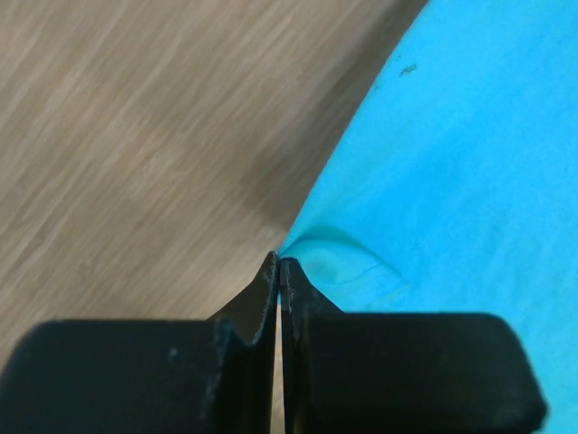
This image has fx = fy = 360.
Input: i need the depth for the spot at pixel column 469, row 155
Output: That's 206mm.
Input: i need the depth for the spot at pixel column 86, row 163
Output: That's 215mm.
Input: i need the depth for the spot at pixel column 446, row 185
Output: That's 210mm.
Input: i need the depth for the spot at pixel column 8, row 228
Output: That's 224mm.
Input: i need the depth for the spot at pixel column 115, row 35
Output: That's 198mm.
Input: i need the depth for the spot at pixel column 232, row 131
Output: That's 213mm.
